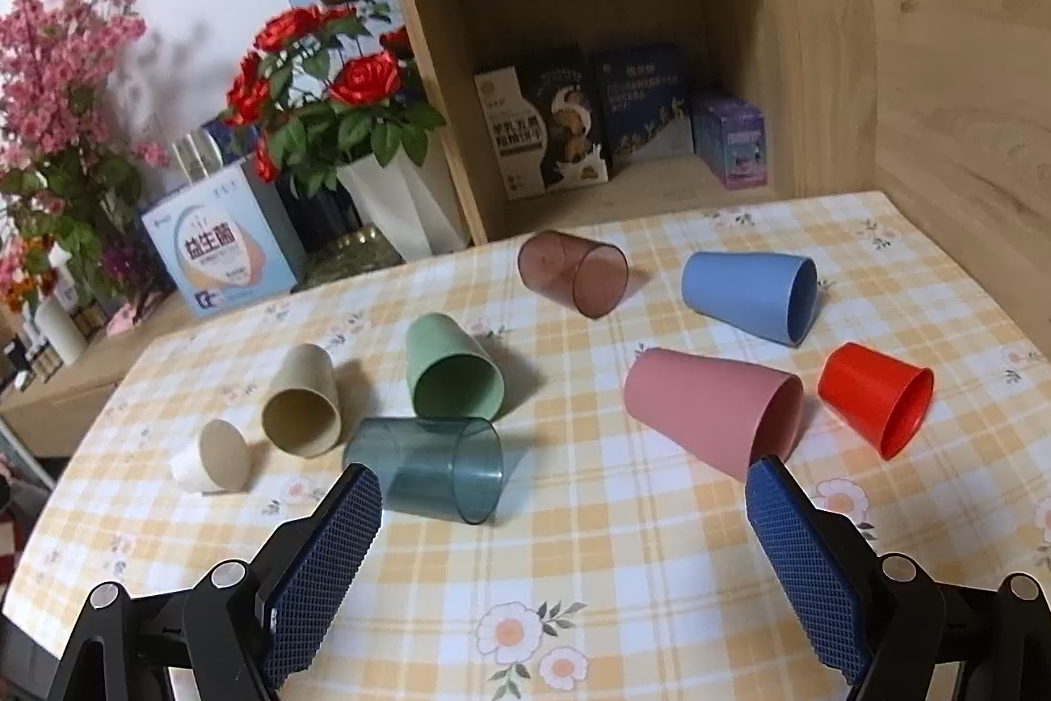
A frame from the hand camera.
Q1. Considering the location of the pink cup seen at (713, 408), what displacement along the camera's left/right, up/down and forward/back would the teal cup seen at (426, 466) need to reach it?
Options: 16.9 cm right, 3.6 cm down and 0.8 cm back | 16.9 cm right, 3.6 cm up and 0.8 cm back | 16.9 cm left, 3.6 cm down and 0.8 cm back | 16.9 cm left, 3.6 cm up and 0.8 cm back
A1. 16.9 cm right, 3.6 cm up and 0.8 cm back

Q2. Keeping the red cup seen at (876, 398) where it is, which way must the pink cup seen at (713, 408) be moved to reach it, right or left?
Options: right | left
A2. right

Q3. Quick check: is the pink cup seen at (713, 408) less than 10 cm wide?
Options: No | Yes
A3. Yes

